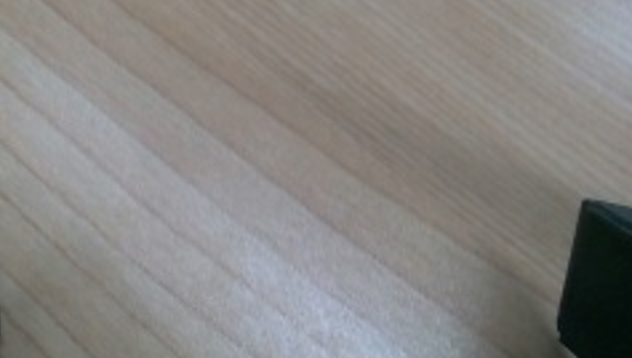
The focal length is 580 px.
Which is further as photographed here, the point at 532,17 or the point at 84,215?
the point at 532,17

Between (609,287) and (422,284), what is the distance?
0.101 feet

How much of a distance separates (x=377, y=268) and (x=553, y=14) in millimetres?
76

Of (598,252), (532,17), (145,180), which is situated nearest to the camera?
(598,252)

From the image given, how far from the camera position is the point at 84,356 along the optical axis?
0.295 ft

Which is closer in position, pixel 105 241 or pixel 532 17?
pixel 105 241

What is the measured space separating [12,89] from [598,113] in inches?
4.73

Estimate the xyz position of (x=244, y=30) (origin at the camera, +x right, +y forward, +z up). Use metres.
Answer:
(-0.016, 0.125, 0.032)

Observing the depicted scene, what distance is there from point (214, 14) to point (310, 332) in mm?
71

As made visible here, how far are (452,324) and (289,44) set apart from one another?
6.5 centimetres

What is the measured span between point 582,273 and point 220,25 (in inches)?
3.26

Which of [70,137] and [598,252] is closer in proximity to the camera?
[598,252]

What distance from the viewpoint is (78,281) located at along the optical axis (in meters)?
0.095

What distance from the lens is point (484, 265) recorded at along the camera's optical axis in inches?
4.31

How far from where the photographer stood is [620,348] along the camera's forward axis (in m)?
0.082

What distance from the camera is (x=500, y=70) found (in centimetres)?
13.0

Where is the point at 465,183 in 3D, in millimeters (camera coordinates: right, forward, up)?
(28, 117, -1)

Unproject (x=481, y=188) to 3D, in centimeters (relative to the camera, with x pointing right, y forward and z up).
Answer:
(3.1, 11.7, -0.2)

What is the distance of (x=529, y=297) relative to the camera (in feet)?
0.354

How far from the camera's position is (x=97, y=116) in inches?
4.33

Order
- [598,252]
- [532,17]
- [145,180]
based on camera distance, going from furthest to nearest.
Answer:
[532,17] > [145,180] > [598,252]

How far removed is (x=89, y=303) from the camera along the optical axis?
9.4 cm

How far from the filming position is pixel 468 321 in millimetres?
104
